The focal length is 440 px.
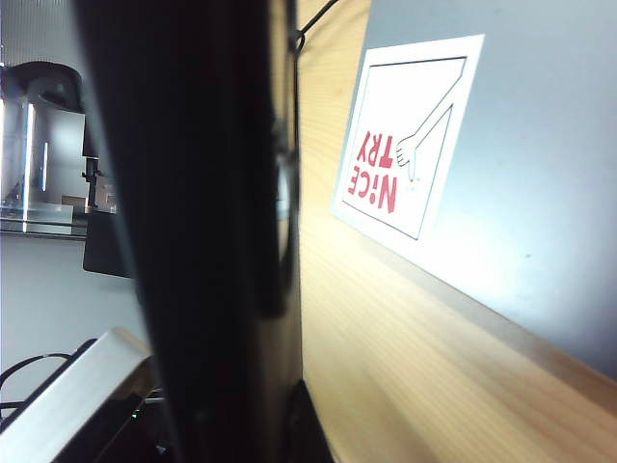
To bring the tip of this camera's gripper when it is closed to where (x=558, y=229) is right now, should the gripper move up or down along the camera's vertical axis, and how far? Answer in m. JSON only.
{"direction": "up", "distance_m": 0.037}

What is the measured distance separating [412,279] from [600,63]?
0.425 feet

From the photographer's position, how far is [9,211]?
176.16 inches

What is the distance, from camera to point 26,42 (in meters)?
4.05

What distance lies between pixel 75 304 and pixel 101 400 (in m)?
3.44

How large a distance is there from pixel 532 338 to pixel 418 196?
7.2cm

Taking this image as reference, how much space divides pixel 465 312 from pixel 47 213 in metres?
5.25

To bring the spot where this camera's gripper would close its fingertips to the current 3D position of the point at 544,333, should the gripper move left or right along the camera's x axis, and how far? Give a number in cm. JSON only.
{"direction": "right", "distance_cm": 8.0}

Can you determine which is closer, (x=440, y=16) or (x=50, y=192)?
(x=440, y=16)

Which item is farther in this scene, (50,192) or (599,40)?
(50,192)

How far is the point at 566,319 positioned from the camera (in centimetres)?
13.0

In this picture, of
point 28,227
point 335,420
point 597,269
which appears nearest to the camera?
point 597,269

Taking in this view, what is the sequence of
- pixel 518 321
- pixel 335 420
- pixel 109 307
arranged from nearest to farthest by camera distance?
pixel 518 321 → pixel 335 420 → pixel 109 307

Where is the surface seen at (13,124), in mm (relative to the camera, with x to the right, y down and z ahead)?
(-3036, -1060, 4432)

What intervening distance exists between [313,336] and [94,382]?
191mm

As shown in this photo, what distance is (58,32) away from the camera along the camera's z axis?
404.7cm

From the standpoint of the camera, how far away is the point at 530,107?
0.477 feet

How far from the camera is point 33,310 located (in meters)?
3.02

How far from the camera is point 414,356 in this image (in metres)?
0.22

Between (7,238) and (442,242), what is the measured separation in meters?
4.82

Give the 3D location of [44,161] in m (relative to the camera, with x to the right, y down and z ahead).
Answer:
(-2.802, -0.713, 4.587)

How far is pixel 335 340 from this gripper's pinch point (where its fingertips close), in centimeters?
20.7

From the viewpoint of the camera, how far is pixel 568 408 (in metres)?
0.15

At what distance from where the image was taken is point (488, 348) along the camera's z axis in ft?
0.59

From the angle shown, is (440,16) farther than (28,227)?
No

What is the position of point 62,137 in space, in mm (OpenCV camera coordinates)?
(-2649, -974, 4638)

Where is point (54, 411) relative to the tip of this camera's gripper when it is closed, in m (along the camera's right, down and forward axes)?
(-0.077, 0.023, 0.049)
